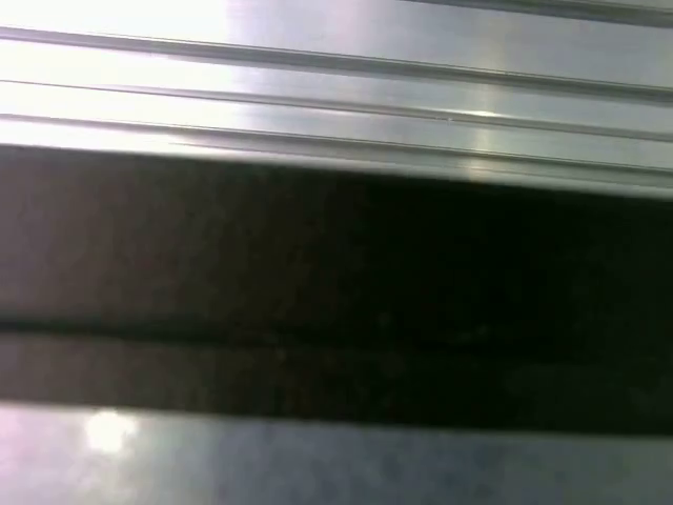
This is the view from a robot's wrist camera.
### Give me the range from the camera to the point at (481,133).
0.203 m

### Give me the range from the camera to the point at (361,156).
0.203 m

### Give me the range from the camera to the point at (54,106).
0.189 m

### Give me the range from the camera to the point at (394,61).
0.199 m

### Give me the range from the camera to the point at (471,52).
0.201 m

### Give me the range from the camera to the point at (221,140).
0.199 m

